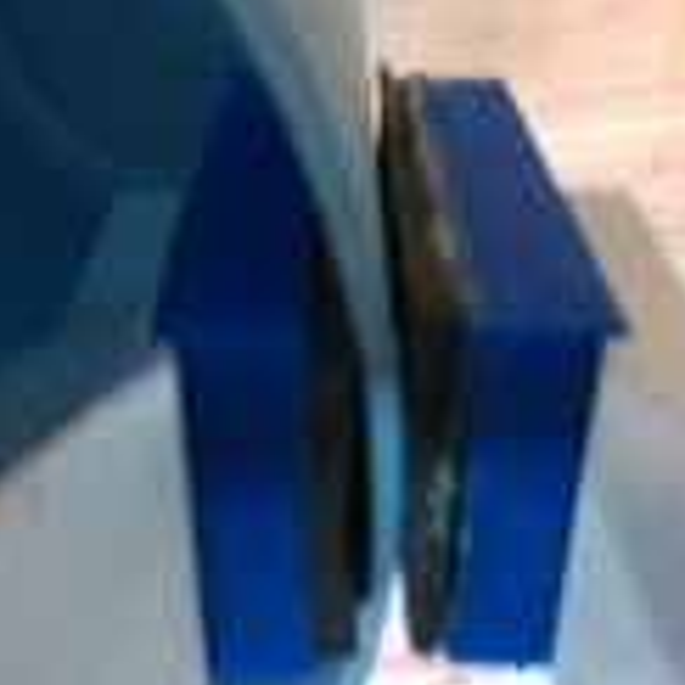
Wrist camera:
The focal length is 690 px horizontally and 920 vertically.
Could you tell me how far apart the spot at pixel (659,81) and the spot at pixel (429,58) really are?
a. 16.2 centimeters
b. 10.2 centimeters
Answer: b. 10.2 centimeters
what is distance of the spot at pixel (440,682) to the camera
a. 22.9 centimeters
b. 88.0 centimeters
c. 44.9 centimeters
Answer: c. 44.9 centimeters
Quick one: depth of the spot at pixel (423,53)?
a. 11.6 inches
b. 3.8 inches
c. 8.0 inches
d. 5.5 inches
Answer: a. 11.6 inches
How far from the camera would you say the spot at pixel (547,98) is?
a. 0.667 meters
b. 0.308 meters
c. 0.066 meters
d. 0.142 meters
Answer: b. 0.308 meters
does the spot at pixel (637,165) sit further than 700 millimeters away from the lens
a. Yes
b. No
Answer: b. No
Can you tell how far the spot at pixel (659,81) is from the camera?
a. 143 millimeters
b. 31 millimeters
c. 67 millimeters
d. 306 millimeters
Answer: d. 306 millimeters
